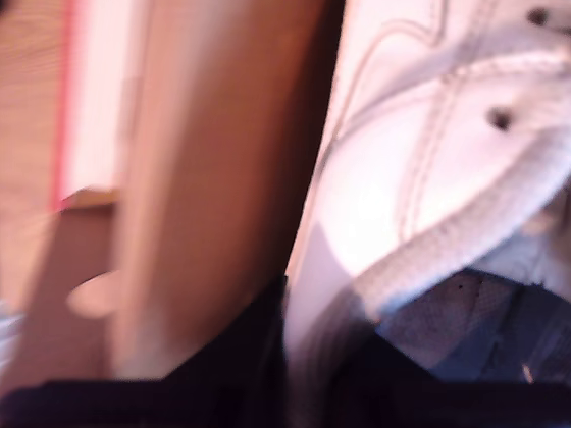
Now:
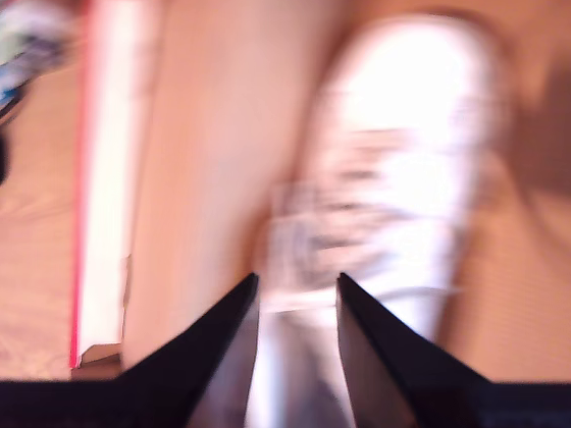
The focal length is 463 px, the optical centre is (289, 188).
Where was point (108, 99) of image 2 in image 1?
out of view
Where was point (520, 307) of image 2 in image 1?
out of view
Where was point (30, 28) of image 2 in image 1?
out of view
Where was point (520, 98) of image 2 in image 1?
out of view
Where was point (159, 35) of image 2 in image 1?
out of view
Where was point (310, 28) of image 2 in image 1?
out of view
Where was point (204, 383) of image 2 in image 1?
on the gripper
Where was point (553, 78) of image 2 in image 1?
out of view
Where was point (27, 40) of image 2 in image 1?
out of view
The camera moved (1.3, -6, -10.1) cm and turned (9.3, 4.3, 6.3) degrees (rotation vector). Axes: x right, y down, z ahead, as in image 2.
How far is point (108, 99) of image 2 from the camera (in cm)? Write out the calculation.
Match in image 1: out of view, so can't triangulate
Depth ≈ 38.0 cm
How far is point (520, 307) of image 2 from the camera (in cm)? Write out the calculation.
Match in image 1: out of view, so can't triangulate
Depth ≈ 24.7 cm
